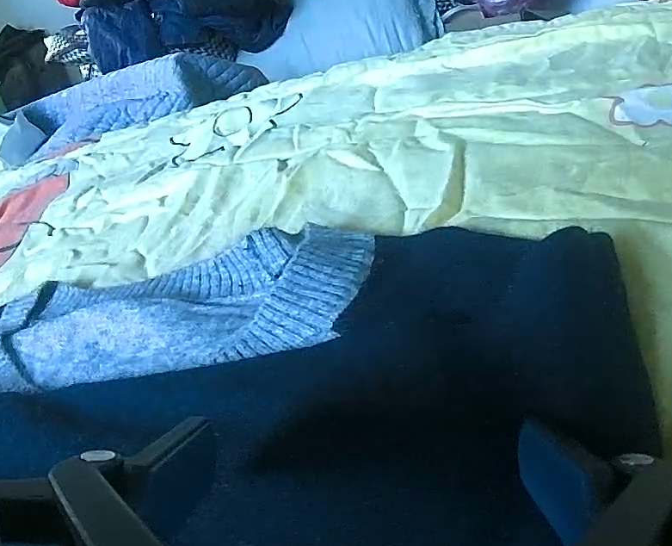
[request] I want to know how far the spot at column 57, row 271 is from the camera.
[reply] About 0.339 metres
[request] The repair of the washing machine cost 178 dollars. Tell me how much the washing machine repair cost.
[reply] 178 dollars
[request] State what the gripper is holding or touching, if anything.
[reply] The gripper's fingers are open with nothing held between them, and it isn't clear whether they touch the dark garment below.
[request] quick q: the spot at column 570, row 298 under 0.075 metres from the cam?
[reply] No
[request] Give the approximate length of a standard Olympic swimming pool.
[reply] 50 metres
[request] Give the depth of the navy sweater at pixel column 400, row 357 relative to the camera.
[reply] About 0.184 metres
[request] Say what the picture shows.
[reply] It shows a dark navy sweater with a grey ribbed collar laid on a yellow printed sheet, seen between two open gripper fingers.
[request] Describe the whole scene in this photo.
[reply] A dark navy garment with a grey ribbed neckline lies on a wrinkled pale yellow sheet with some printed shapes on it. Two dark gripper fingers reach in from the bottom corners. Behind the sheet are a grey-blue quilted fabric and a pile of dark clothes or cloth.
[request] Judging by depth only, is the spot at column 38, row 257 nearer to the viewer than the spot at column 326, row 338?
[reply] No
